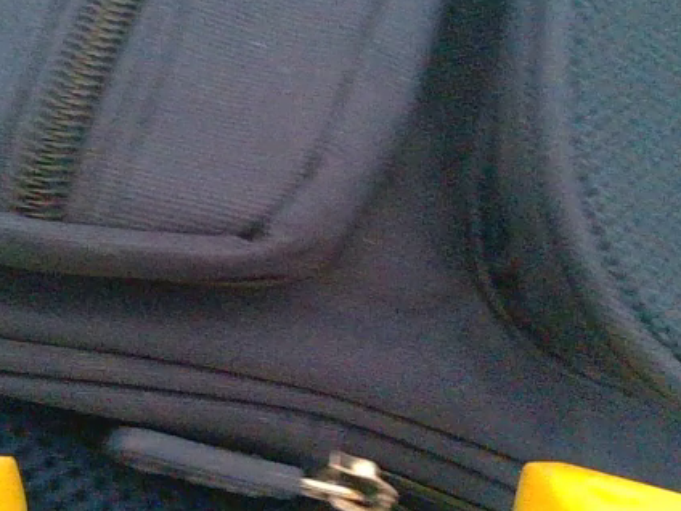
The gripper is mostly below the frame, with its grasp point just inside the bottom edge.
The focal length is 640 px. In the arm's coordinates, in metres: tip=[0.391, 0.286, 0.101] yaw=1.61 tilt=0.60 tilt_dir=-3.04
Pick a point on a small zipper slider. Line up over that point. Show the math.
Small zipper slider: at (350, 484)
Spot straight below the gripper: (270, 485)
Error right in the picture ≈ 0.013 m
Error up in the picture ≈ -0.002 m
Picture right, in the arm's axes = (cos(yaw), sin(yaw)) = (cos(1.61), sin(1.61)) = (-0.039, 0.999)
Picture up, in the arm's axes = (-sin(yaw), cos(yaw)) = (-0.999, -0.039)
Move = error right * picture right + error up * picture up = 0.013 * (-0.039, 0.999) + (-0.002) * (-0.999, -0.039) = (0.001, 0.013) m
Target = tip + move = (0.391, 0.286) + (0.001, 0.013) = (0.392, 0.299) m
Distance to move = sqrt(0.001^2 + 0.013^2) = 0.013 m
Lined up to begin with (within 0.02 m)? 0.013 < 0.02, so yes
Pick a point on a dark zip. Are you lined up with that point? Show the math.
Dark zip: at (111, 4)
Spot straight below the gripper: (270, 485)
Error right in the picture ≈ -0.022 m
Error up in the picture ≈ 0.071 m
Picture right, in the arm's axes = (cos(yaw), sin(yaw)) = (cos(1.61), sin(1.61)) = (-0.039, 0.999)
Picture up, in the arm's axes = (-sin(yaw), cos(yaw)) = (-0.999, -0.039)
Move = error right * picture right + error up * picture up = -0.022 * (-0.039, 0.999) + 0.071 * (-0.999, -0.039) = (-0.070, -0.025) m
Target = tip + move = (0.391, 0.286) + (-0.070, -0.025) = (0.321, 0.261) m
Distance to move = sqrt((-0.070)^2 + (-0.025)^2) = 0.074 m
Lined up (within 0.02 m)? 0.074 >= 0.02, so no
